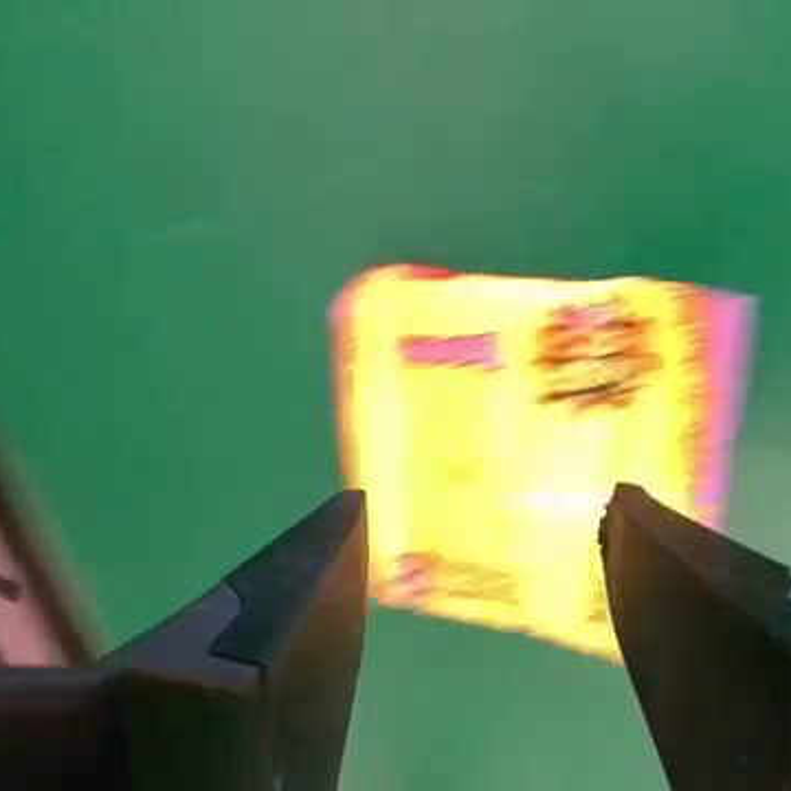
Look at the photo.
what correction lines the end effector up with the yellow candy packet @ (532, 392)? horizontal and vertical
The gripper is lined up with the yellow candy packet once it moves 0.4 in right and 0.3 in up.
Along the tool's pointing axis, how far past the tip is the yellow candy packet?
Ignoring sideways offset, the yellow candy packet is ahead of the fingertips along the tool axis by 1.5 in.
